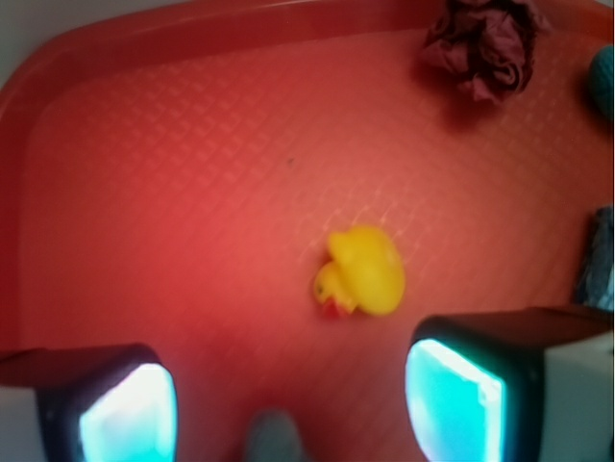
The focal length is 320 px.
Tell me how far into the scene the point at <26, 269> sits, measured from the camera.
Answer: 4.9in
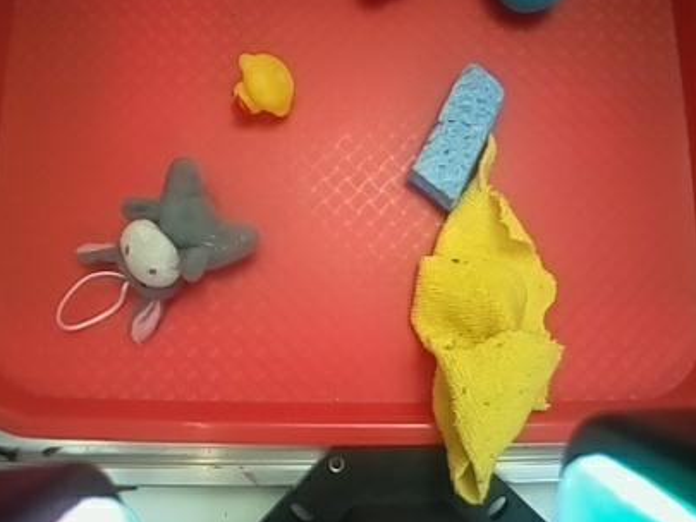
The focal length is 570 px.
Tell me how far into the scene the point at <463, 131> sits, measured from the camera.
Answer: 11.0in
